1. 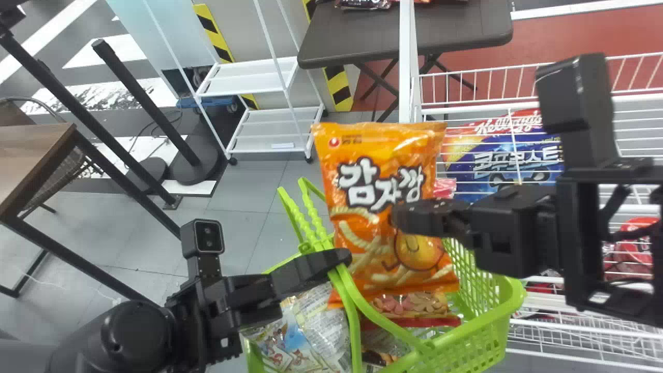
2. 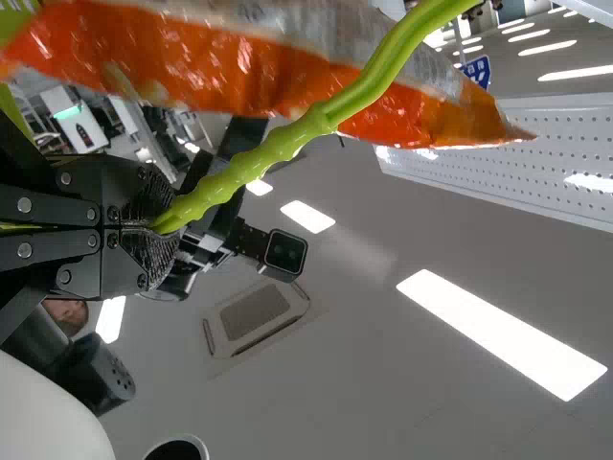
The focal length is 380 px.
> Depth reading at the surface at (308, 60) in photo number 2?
about 16.0 centimeters
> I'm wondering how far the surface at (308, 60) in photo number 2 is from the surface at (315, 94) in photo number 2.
about 1.4 centimeters
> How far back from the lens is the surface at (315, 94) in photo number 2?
about 16.5 centimeters
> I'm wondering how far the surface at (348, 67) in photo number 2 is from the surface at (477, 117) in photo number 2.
about 7.0 centimeters
